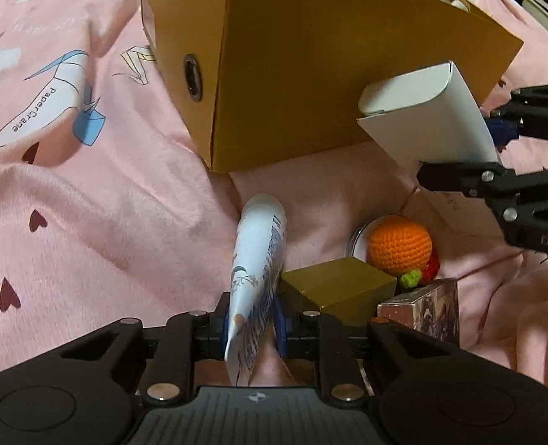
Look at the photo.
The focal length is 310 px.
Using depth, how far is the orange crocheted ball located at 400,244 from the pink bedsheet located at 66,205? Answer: 189 millimetres
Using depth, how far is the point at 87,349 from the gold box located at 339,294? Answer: 123 millimetres
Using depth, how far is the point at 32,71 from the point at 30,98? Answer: 36 millimetres
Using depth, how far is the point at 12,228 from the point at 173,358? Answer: 106 millimetres
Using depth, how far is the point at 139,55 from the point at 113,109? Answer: 87 millimetres
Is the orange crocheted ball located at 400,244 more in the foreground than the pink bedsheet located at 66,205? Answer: no
